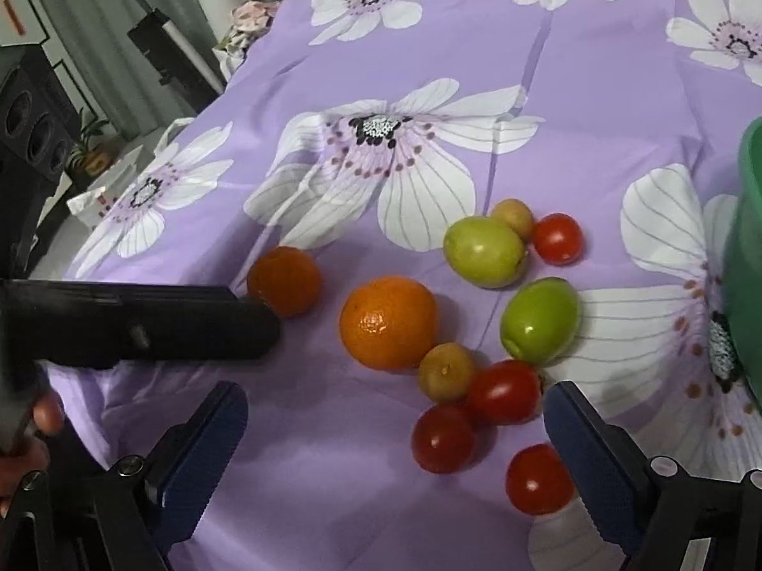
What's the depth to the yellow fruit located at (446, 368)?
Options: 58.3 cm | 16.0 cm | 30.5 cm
16.0 cm
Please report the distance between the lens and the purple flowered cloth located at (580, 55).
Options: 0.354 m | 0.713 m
0.354 m
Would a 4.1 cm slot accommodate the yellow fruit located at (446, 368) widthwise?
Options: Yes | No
Yes
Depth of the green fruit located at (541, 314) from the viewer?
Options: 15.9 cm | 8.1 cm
15.9 cm
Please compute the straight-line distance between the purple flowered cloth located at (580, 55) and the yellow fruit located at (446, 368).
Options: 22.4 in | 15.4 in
15.4 in
